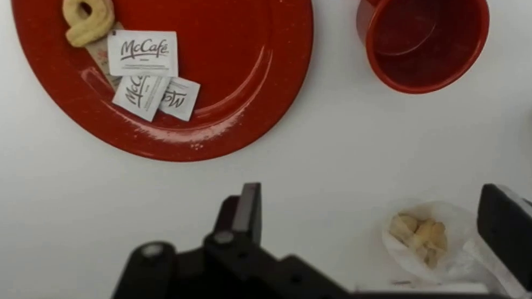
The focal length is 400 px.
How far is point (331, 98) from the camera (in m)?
0.407
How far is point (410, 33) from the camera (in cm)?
37.0
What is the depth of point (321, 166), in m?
0.446
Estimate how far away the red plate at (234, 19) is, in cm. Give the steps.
True size ≈ 25.8 cm
Edge pixels: (27, 60), (309, 60)
Size in the image = 309 - 27 = 282 px
Depth = focal length × true size / size in the image = 400 × 25.8 / 282 = 36.6 cm
